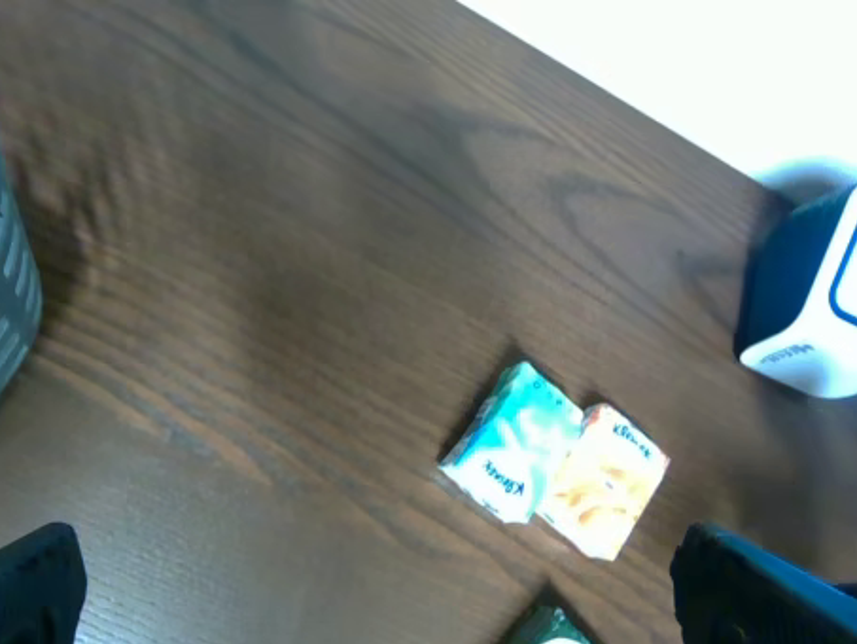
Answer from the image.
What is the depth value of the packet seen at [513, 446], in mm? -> Approx. 330mm.
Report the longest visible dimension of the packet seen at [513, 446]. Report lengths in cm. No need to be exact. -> Approx. 8cm.
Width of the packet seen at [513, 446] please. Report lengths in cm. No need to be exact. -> Approx. 5cm.
